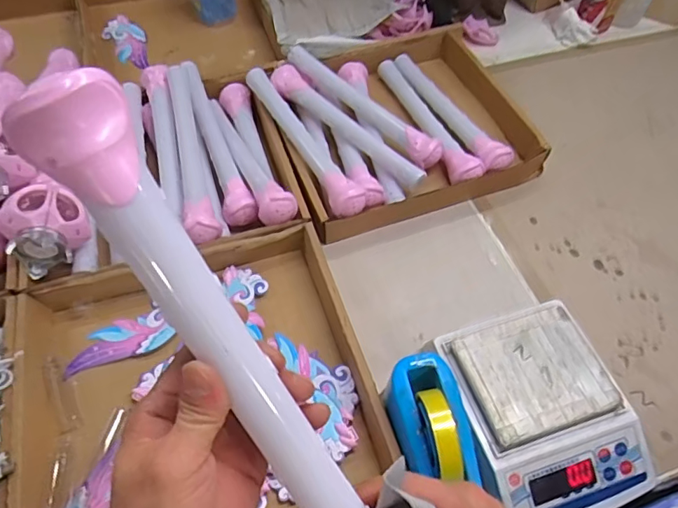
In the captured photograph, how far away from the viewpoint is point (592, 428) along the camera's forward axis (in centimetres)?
54.0

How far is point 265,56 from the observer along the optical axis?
1.018 m

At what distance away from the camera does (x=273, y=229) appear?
711mm

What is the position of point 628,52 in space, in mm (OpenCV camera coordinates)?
(660, -459, 1165)

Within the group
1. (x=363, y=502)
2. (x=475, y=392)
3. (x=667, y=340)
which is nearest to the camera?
(x=363, y=502)

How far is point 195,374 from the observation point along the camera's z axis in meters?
0.235

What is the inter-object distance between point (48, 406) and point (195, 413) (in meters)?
0.445

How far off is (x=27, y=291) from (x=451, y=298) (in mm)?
549

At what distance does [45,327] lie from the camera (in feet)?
2.139

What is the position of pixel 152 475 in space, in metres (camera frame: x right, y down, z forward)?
(-0.082, 0.098, 0.225)

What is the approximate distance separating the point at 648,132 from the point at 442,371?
664mm

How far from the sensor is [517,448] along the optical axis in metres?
0.521

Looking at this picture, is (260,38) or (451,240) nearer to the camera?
(451,240)

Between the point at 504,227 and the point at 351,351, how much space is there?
328 mm

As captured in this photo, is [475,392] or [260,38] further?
[260,38]

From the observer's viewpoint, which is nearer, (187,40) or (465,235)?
(465,235)

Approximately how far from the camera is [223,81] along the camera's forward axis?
35.25 inches

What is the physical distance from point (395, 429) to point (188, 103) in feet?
1.897

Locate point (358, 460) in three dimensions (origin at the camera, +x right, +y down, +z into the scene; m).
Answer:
(0.022, 0.227, 0.562)

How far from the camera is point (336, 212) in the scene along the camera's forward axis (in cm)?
72.0

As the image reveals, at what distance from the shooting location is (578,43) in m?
1.047

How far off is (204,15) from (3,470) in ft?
2.827

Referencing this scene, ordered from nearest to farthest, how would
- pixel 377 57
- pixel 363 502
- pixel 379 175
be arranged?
pixel 363 502, pixel 379 175, pixel 377 57
